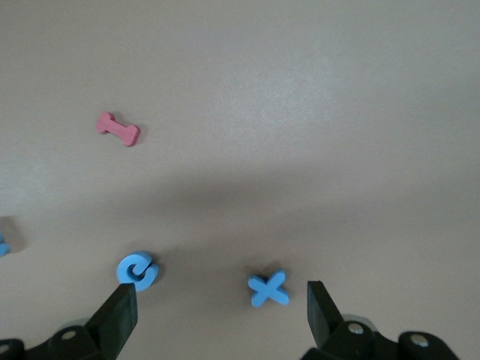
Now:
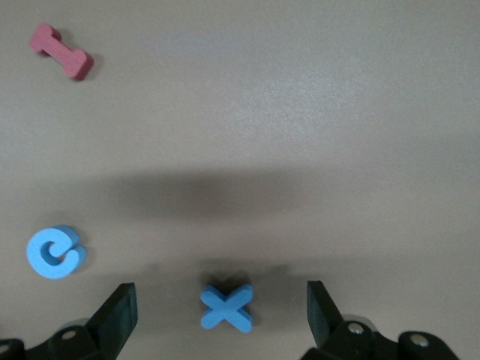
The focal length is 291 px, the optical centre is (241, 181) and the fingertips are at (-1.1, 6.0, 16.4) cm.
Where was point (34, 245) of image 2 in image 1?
[121, 269]
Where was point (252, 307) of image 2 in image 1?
[286, 285]
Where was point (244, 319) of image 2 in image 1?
[283, 295]
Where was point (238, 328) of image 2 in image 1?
[279, 302]
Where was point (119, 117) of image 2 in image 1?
[165, 165]
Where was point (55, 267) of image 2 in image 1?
[139, 282]
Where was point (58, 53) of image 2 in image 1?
[116, 130]
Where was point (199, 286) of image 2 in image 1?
[246, 277]
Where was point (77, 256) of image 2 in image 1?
[153, 271]
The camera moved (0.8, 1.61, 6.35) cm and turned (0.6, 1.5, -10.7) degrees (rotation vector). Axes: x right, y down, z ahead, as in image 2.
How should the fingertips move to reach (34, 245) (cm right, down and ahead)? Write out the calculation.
Same point in image 1: (121, 269)
Lens distortion: small
With the camera's turn undone = (121, 269) rotated by (-0.6, -1.5, 10.7) degrees = (97, 248)
Shift in x = 97 - 34 = 63 px
Pixels from centre = 97 - 241 = -144 px
Depth = (focal length * move right - pixels from centre * move ahead) / shift = (291 * 0.8 - (-144) * 6.35) / 63 = (232.8 - (-914.4)) / 63 = 1147.2 / 63 = 18.2 cm
Right of the camera ≈ -13.1 cm
Down from the camera ≈ 4.1 cm
Offset = (right, down, depth) - fingertips = (-13.1, 4.1, 18.2) - (-1.1, 6.0, 16.4) = (-12.0, -1.9, 1.8) cm
Would closing now pinch that exact spot? no
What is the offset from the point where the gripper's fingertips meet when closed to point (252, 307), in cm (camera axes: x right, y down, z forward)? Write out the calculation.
Same point in image 1: (286, 285)
Lens distortion: small
With the camera's turn undone = (286, 285) rotated by (-0.6, -1.5, 10.7) degrees = (258, 294)
Shift in y = 294 - 307 = -13 px
Pixels from centre = 294 - 181 = 113 px
Depth = (focal length * move down - pixels from centre * move ahead) / shift = (291 * 1.61 - 113 * 6.35) / (-13) = (468.51 - 717.55) / (-13) = -249.04 / (-13) = 19.2 cm
Right of the camera = (x - centre x) * depth / focal length = (252 - 241) * 19.2 / 291 = 0.7 cm
Down from the camera = (y - centre y) * depth / focal length = (307 - 181) * 19.2 / 291 = 8.3 cm
Offset = (right, down, depth) - fingertips = (0.7, 8.3, 19.2) - (-1.1, 6.0, 16.4) = (1.8, 2.3, 2.8) cm
Would closing now pinch that exact spot? no
